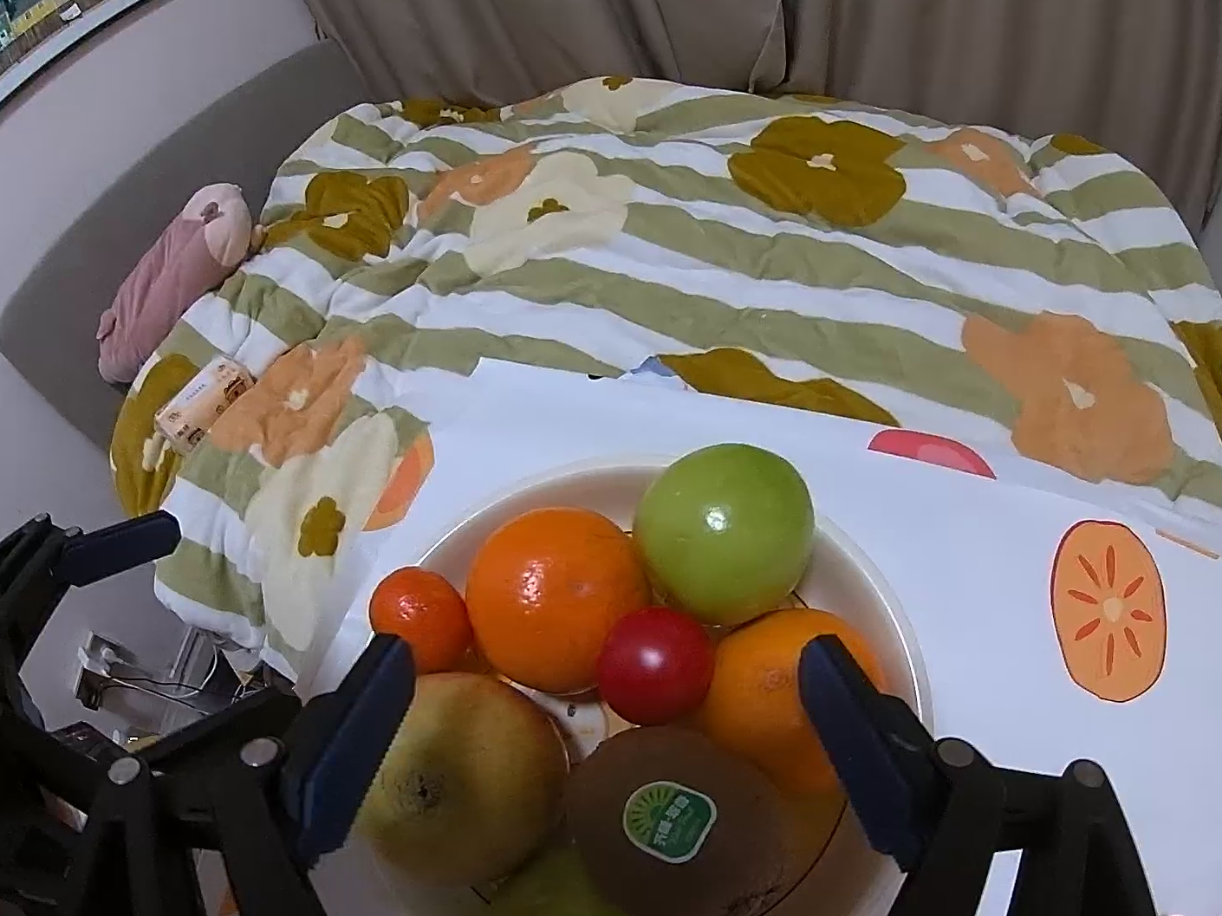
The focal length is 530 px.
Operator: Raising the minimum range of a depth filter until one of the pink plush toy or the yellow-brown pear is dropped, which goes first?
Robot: The yellow-brown pear
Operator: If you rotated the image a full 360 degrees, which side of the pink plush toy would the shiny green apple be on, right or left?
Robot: Right
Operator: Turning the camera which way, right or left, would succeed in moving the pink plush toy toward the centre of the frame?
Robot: Left
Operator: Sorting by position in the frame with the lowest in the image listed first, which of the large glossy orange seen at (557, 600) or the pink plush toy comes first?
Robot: The large glossy orange
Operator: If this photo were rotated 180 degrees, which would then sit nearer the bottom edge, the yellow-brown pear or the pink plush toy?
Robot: The pink plush toy
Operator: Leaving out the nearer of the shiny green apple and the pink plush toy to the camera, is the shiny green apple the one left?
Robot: No
